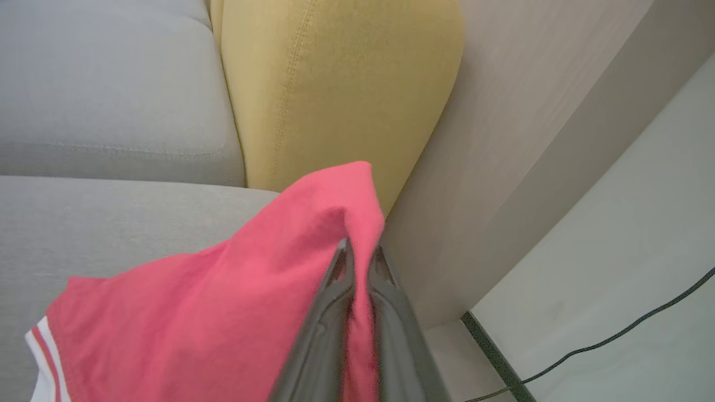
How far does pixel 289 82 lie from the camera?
0.375 meters

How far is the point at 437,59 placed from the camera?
41.8 cm

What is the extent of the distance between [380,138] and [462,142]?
155 mm

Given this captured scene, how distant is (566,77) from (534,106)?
51mm

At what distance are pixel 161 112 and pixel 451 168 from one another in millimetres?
521

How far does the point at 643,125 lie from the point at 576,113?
21.6cm

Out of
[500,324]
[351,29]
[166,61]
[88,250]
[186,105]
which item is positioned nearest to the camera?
[88,250]

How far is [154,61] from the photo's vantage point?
1.948ft

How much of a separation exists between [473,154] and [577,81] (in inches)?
6.77

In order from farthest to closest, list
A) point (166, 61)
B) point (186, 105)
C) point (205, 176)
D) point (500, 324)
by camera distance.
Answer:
point (500, 324)
point (166, 61)
point (186, 105)
point (205, 176)

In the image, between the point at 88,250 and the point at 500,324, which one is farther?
the point at 500,324

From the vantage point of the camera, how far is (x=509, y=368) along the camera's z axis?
0.706 m

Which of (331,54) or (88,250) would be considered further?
(331,54)

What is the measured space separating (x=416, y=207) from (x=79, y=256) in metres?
0.517

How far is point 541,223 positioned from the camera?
56.5 cm

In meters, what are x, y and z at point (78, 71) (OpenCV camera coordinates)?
(-0.483, -0.263, 0.447)

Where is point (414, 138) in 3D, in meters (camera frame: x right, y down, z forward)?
(0.104, -0.155, 0.504)

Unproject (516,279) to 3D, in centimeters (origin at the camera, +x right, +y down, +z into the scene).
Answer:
(39.2, 13.9, 67.6)

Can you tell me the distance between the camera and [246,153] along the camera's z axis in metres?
0.496

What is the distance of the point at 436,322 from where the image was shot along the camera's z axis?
77.4 centimetres

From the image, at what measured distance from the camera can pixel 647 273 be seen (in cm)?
47.8

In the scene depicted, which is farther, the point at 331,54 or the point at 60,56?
the point at 60,56

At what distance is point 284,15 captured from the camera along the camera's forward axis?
348mm
